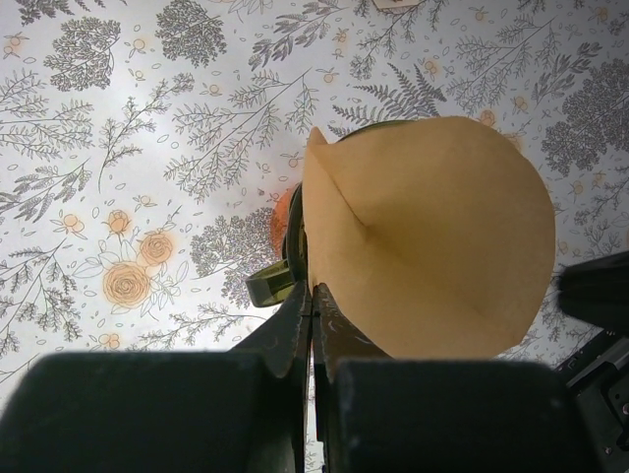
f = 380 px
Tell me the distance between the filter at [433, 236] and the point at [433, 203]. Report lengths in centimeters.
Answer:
Approximately 1.8 centimetres
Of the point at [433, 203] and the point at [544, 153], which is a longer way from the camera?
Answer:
The point at [544, 153]
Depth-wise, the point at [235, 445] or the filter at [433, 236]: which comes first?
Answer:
The point at [235, 445]
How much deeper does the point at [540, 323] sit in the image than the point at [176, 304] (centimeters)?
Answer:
Approximately 7.7 centimetres
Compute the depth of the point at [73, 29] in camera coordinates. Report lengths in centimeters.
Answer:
Approximately 32.1 centimetres
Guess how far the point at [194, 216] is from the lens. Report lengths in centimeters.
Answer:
Approximately 34.7 centimetres
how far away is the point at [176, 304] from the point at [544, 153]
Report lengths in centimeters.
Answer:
Approximately 41.2 centimetres
